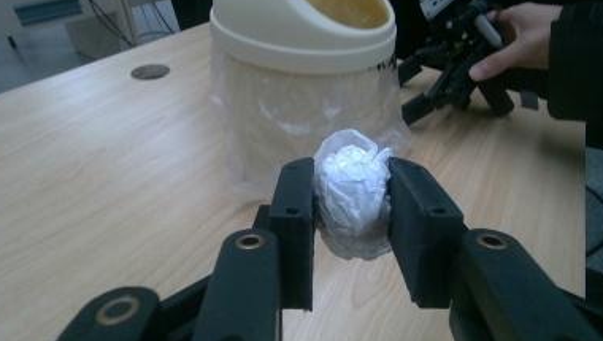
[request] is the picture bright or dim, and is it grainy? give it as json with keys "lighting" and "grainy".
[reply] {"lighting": "dim", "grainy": true}
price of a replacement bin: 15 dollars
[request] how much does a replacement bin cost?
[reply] 15 dollars
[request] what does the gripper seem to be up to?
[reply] throwing away some crumpled paper
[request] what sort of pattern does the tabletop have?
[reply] light wood grain
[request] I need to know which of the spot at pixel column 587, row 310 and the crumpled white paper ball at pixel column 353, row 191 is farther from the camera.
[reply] crumpled white paper ball at pixel column 353, row 191
